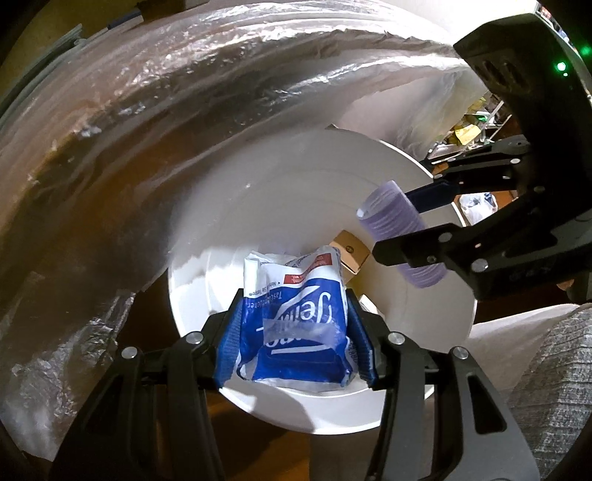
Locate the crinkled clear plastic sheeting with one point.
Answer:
(178, 74)

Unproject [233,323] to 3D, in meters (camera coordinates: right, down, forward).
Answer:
(-0.024, 0.033, 0.086)

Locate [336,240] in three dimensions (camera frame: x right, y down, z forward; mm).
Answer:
(57, -1, 304)

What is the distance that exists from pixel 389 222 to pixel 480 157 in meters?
0.094

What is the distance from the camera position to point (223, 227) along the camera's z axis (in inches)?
7.69

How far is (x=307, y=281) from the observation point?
9.6 centimetres

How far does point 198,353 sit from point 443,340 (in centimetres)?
22.9

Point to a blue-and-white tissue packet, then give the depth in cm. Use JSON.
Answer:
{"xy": [296, 326], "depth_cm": 8.5}

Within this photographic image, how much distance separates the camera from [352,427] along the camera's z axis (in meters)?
0.107

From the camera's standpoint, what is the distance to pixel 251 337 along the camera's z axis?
0.087 meters

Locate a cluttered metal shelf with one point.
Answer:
(477, 122)

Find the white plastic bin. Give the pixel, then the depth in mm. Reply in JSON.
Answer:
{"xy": [296, 178], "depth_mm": 228}

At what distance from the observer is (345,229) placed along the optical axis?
0.306m

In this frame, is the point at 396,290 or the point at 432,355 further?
the point at 396,290

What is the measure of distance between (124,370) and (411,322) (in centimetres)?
28.7

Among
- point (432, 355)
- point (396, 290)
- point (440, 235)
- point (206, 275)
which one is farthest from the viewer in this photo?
point (396, 290)

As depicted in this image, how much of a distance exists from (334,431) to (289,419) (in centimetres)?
3.0

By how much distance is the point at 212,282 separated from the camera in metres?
0.183

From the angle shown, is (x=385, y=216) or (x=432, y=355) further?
(x=385, y=216)

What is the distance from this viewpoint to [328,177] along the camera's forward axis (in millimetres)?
239

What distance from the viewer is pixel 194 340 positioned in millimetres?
70
